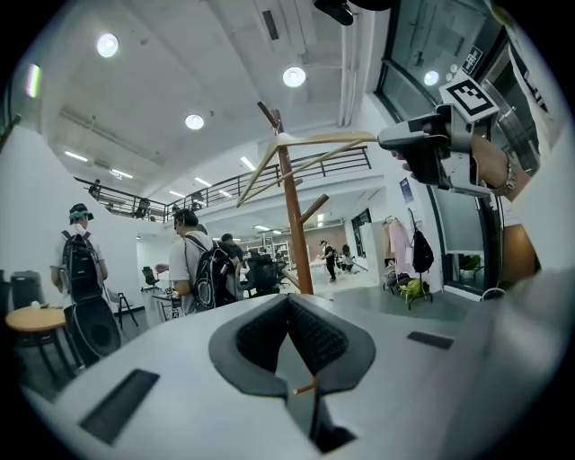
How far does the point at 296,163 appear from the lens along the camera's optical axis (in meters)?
4.379

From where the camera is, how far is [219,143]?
5.017 meters

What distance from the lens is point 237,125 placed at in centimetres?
449.9

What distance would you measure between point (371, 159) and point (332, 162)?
4.139 feet

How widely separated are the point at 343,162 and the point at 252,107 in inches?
152.85

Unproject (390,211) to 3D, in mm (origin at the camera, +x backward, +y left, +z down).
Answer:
(-3253, -2895, -461)

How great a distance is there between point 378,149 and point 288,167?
4.233 meters

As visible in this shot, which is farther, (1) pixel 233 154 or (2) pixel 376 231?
(1) pixel 233 154

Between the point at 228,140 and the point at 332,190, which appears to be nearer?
the point at 332,190

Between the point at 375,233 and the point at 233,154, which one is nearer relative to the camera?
the point at 375,233

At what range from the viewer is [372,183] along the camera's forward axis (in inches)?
130.64

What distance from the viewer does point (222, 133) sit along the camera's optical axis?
4.630m

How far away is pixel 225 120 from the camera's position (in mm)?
4171

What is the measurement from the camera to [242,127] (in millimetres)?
4615

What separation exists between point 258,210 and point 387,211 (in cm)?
390.9

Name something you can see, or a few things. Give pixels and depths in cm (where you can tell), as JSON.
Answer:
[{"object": "hanger", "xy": [311, 145]}, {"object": "stand", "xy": [292, 224], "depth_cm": 34.6}]

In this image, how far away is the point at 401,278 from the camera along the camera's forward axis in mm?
2364

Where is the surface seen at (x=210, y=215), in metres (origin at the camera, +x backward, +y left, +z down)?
(-4.446, 2.702, -0.457)
